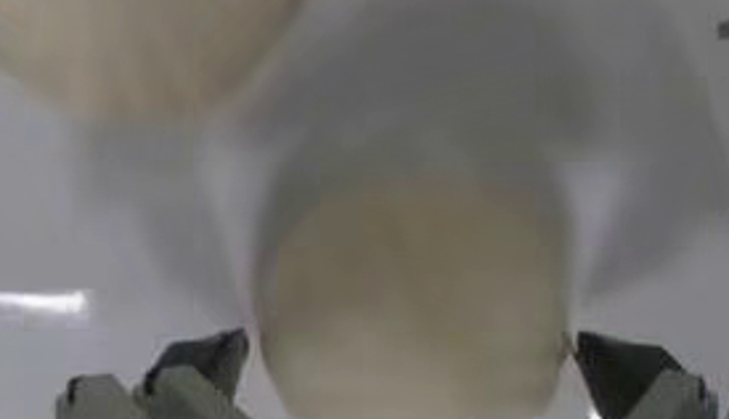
**How far back from the lens is the spot at (144,163)?**
Roughly 9.1 inches.

**Need depth of the spot at (308,189) from the camera.**
Roughly 9.3 inches.

**What's the distance between the spot at (117,6) and the spot at (144,163)?**
Roughly 1.6 inches.

**What depth would a depth sensor at the camera report for the spot at (690,78)?**
Roughly 8.9 inches.

